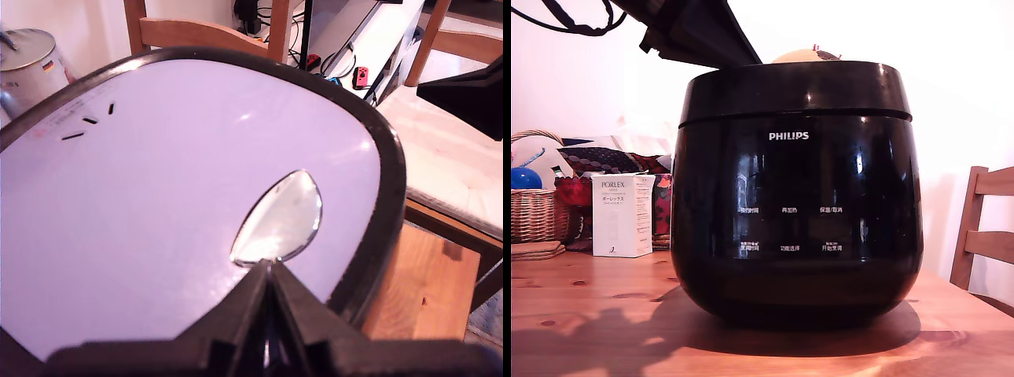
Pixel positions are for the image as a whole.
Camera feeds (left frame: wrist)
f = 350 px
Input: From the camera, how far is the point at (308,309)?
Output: Estimated at 9.2 centimetres.
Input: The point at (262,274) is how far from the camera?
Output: 11.6 centimetres, roughly.
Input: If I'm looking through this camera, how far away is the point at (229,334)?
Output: Its depth is about 8.1 centimetres.
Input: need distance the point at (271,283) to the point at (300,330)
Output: Estimated: 3.3 centimetres.
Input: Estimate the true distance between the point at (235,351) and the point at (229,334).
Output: The distance is about 0.7 centimetres.
